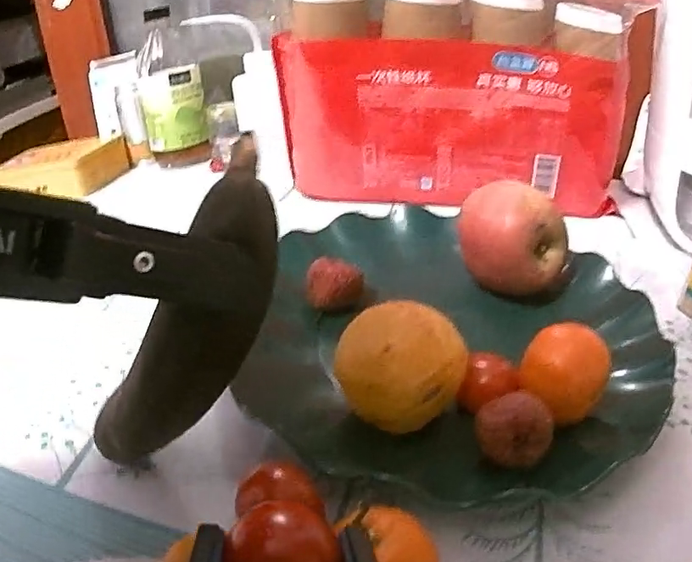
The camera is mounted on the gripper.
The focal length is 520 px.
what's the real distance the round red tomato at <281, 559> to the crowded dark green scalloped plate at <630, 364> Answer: around 22.3 cm
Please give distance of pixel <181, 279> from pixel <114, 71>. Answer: around 62.4 cm
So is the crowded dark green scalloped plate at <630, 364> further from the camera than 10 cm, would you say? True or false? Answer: true
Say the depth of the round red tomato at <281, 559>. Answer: around 9.7 cm
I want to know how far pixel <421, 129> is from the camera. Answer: around 40.3 cm
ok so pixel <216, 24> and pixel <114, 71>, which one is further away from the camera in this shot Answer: pixel <114, 71>
